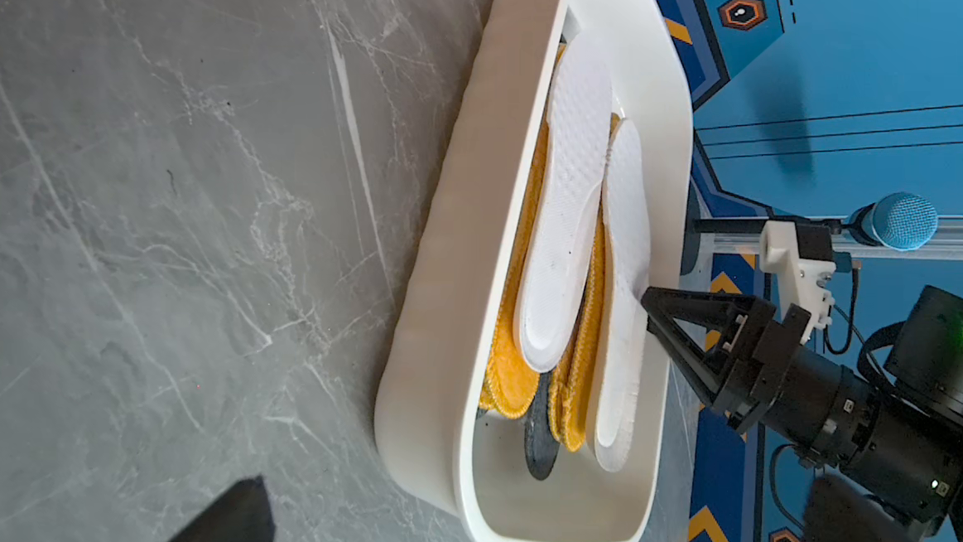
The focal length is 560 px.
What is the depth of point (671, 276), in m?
0.460
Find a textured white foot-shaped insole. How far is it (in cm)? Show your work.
Pixel: (579, 92)
Opposite edges: (540, 371), (591, 33)
Apparent span = √((591 − 540)² + (371 − 33)²) = 342 px
Physical span ≈ 22.0 cm
Distance = focal length × physical span ÷ apparent span = 560 × 22.0 ÷ 342 = 36.0 cm
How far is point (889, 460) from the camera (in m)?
0.336
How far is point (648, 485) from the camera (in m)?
0.395
